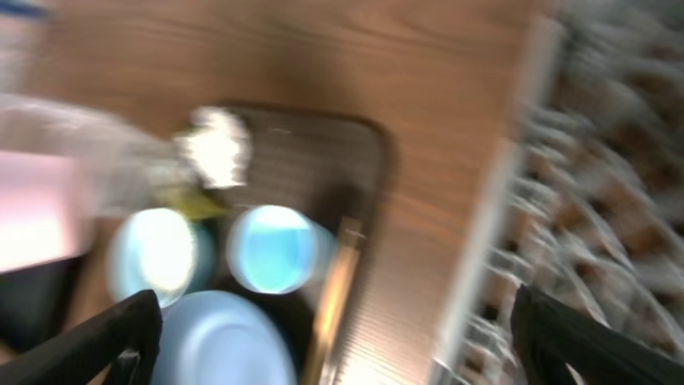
Prompt: L/R offset to the blue plate at [221, 345] from the tips? Use m. Roughly is fine.
Response: 0.14 m left, approximately.

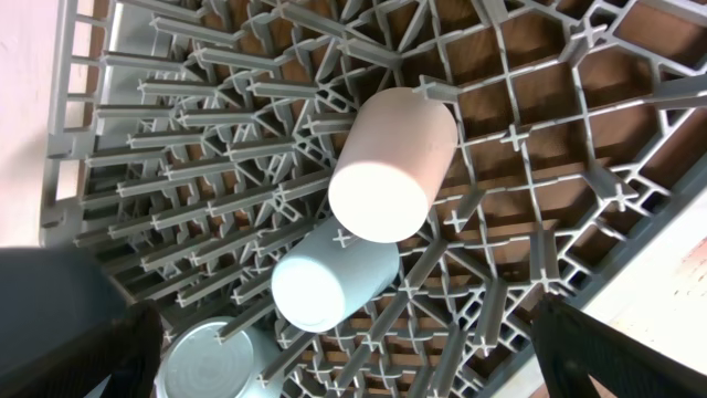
Prompt: L/R offset to the pink cup at [401, 142] from the tips? Use m. Roughly is fine.
Response: 0.03 m right, approximately.

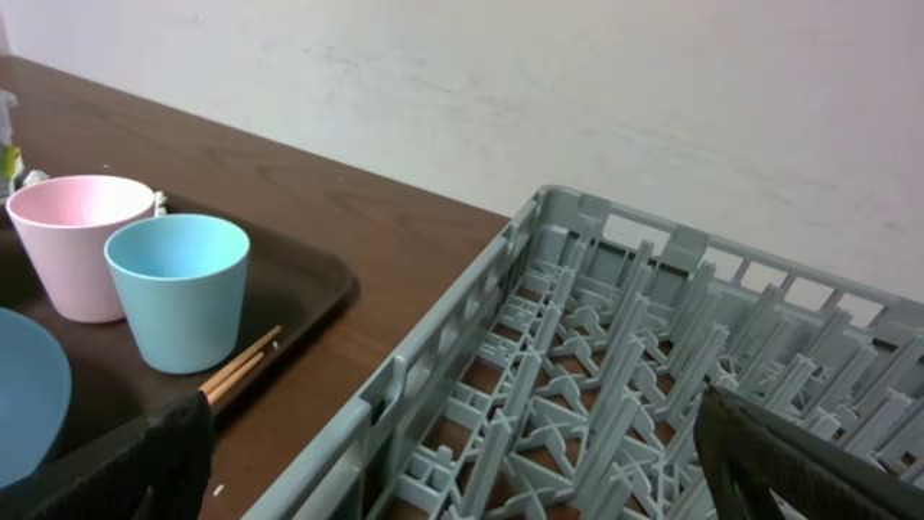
Prompt: L/R offset to the pink cup at [68, 211] from the tips? Use m. Roughly is fine.
Response: 0.27 m left, approximately.

